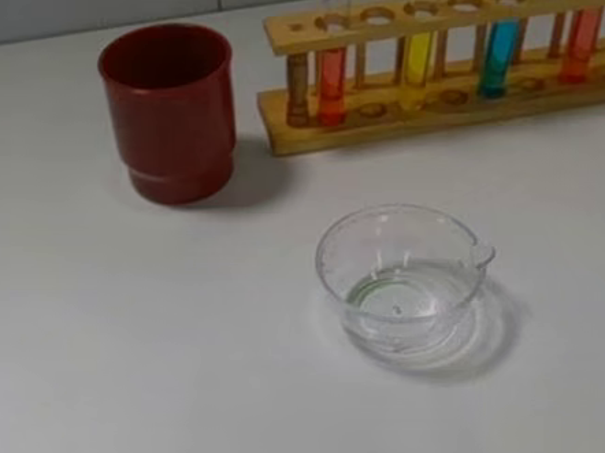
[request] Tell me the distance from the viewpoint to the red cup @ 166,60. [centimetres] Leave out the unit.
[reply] 57
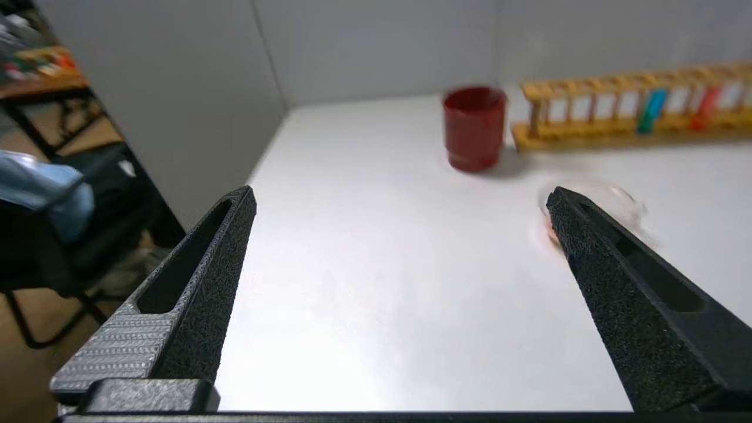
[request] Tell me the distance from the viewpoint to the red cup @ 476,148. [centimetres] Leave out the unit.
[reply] 48
